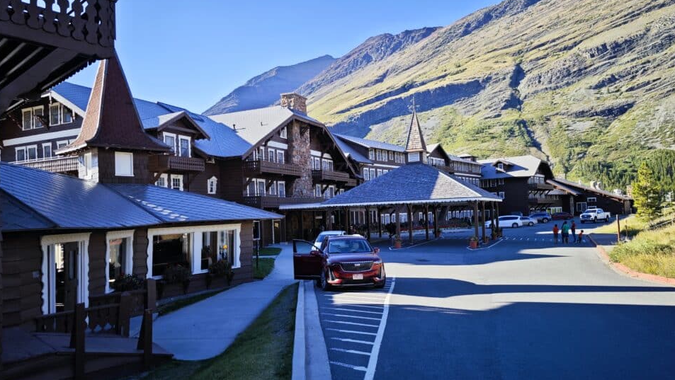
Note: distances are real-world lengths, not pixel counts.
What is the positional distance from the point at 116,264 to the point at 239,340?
22.0ft

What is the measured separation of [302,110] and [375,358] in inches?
1985

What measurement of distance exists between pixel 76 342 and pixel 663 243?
22930mm

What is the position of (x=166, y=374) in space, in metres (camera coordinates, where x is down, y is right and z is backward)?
(3.17, -2.94, -8.87)

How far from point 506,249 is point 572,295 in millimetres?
17872

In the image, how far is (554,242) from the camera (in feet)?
119

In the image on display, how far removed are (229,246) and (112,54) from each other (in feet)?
39.3

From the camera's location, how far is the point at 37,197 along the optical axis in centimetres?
1235

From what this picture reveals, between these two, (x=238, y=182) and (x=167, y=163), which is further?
(x=238, y=182)

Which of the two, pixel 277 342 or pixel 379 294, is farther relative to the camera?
pixel 379 294

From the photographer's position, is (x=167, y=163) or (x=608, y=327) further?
(x=167, y=163)

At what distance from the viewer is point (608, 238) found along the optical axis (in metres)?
36.3

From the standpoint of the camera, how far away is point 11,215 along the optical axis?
10570mm

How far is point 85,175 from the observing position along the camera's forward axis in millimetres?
21990

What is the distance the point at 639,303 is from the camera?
41.9 ft

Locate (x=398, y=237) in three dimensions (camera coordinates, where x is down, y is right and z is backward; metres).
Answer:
(3.43, 4.41, -37.36)

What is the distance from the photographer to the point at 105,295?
1128 cm

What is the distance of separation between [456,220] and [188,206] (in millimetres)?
54795

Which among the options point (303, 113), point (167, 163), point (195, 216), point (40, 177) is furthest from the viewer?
point (303, 113)

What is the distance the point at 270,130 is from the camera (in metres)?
44.2

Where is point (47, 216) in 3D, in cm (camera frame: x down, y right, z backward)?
(56, -619, -1103)

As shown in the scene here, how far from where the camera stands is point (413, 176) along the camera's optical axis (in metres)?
40.3

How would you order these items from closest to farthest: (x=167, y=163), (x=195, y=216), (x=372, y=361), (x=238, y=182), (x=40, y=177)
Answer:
(x=372, y=361) → (x=40, y=177) → (x=195, y=216) → (x=167, y=163) → (x=238, y=182)
